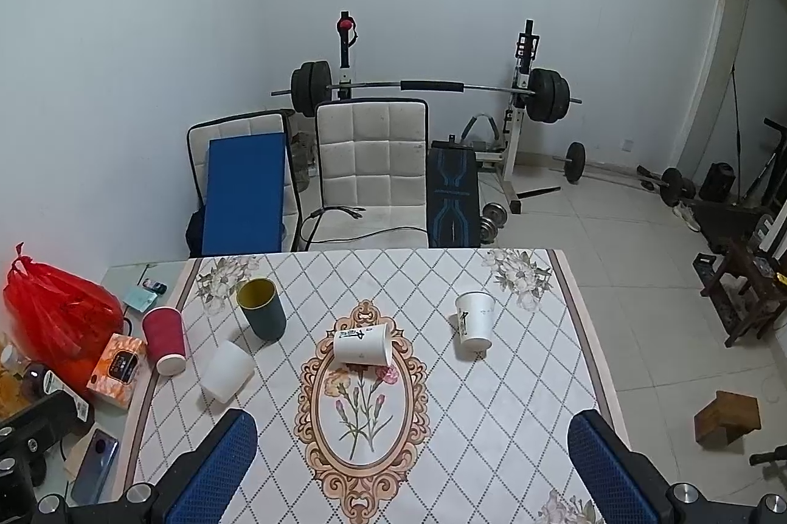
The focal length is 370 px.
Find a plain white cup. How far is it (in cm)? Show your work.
Position in the image: (477, 307)
Endpoints: (475, 291), (475, 351)
Apparent size = 351 - 291 = 60 px
Physical size ≈ 10.4 cm
Depth = focal length × physical size / apparent size = 370 × 10.4 / 60 = 64.1 cm
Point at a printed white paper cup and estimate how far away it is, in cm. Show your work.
Position in the image: (369, 343)
Endpoints: (333, 344), (390, 344)
Apparent size = 390 - 333 = 57 px
Physical size ≈ 9.5 cm
Depth = focal length × physical size / apparent size = 370 × 9.5 / 57 = 61.7 cm
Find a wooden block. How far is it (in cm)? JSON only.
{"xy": [717, 422], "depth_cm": 108.0}
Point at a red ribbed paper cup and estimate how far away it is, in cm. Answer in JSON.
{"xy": [163, 326], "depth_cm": 58.0}
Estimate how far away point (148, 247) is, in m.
0.969
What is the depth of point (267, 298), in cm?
62.3
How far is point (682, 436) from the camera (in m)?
1.210
